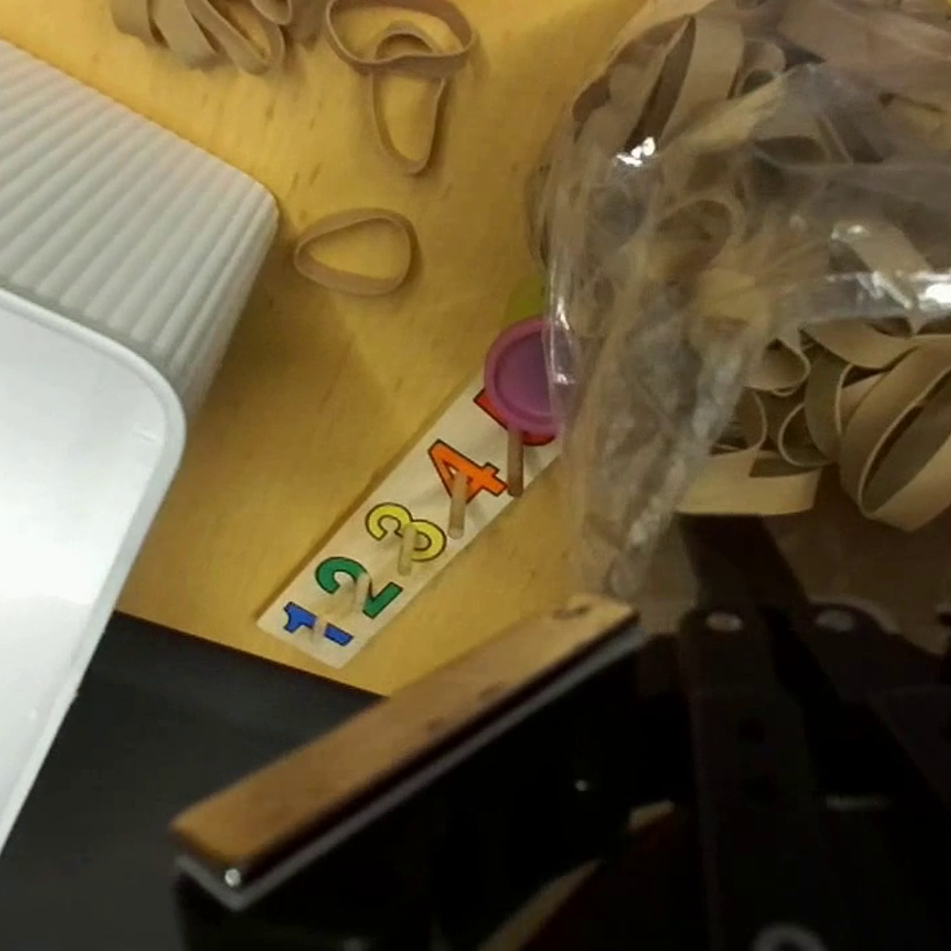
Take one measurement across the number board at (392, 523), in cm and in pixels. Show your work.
Physical span ≈ 5.1 cm
Opposite edges: (366, 499), (441, 568)
Span in the image = √((441 − 366)² + (568 − 499)²) = 102 px
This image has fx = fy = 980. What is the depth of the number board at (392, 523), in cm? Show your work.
Depth = focal length × physical span / span in the image = 980 × 5.1 / 102 = 49.0 cm
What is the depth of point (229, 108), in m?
0.38
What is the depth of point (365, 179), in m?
0.39
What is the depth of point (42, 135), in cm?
32.1
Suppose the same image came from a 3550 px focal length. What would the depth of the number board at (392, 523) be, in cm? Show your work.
Depth = focal length × physical span / span in the image = 3550 × 5.1 / 102 = 177.5 cm
